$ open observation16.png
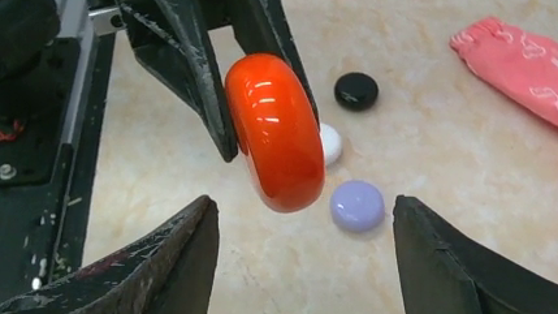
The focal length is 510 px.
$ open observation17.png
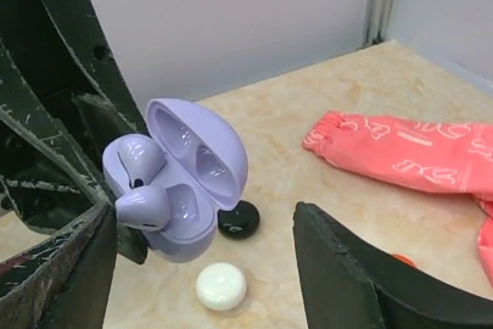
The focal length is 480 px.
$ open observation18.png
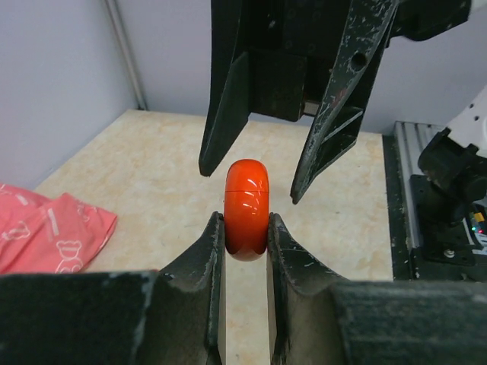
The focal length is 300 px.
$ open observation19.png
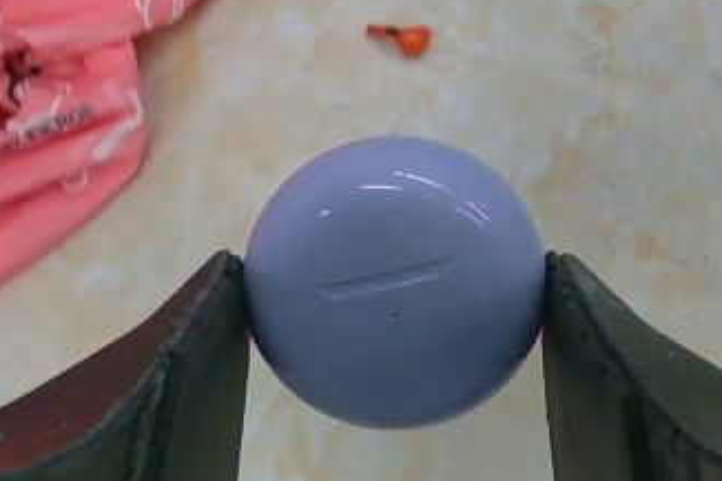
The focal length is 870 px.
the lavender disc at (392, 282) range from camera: 13 cm.
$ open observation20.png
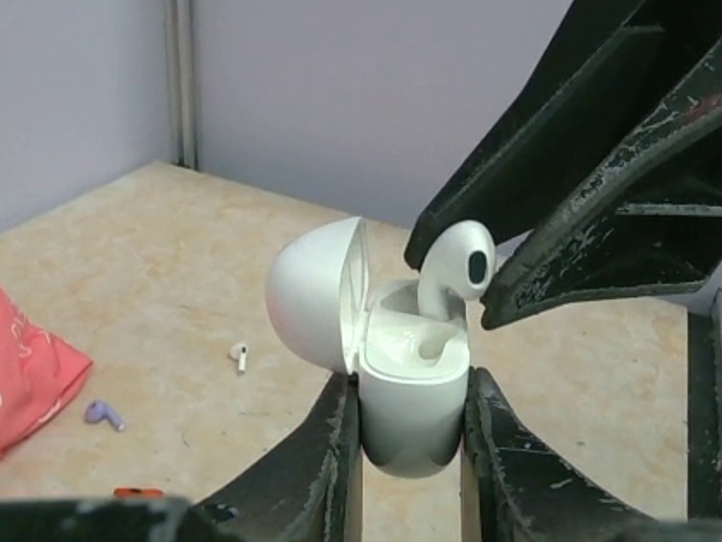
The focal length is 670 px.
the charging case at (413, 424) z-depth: 12 cm.
